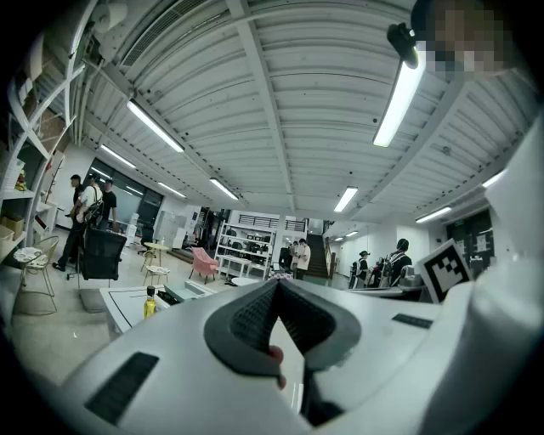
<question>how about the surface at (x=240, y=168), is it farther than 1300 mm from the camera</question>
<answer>yes</answer>
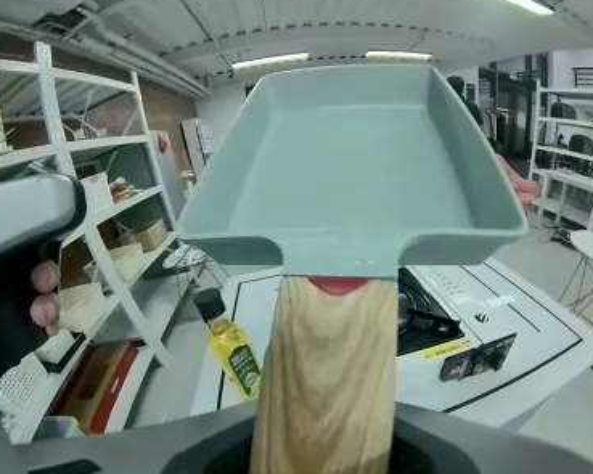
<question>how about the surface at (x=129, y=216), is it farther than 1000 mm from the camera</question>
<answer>yes</answer>
